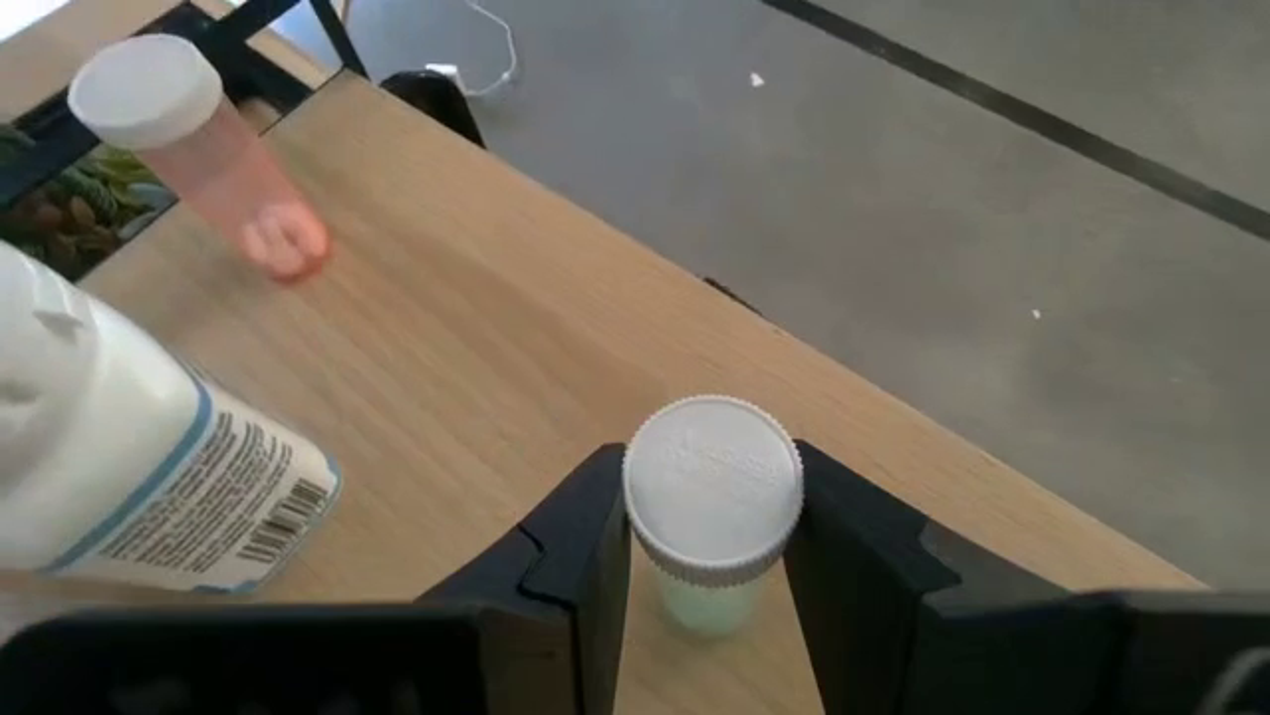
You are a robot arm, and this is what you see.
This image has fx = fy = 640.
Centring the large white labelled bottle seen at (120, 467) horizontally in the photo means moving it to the right.
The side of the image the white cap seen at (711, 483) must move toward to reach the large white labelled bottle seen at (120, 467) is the left.
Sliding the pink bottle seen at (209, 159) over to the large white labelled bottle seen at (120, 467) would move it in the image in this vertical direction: down.
